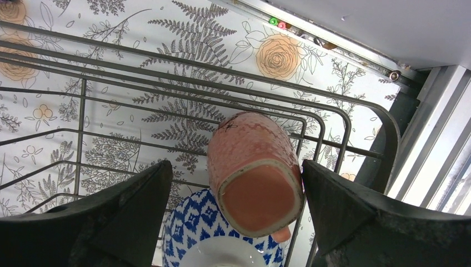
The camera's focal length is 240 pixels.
side-to-side offset of the dish rack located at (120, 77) from fingertips
Tell me briefly. -> Should be 10.8 cm left.
Please estimate how far the dish rack lies ahead of the gripper tips along its pointing axis. Tell me briefly. -> Approx. 10.2 cm.
How far to the left or right of where the gripper is pointing is the patterned bowl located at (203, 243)? Tell me briefly. -> 2.5 cm left, more or less.
In this picture, how far from the camera is the pink cup? Tell me briefly. -> Estimated at 12.2 cm.
lateral delta fingertips to the pink cup
Tell me briefly. -> About 0.9 cm right, I think.
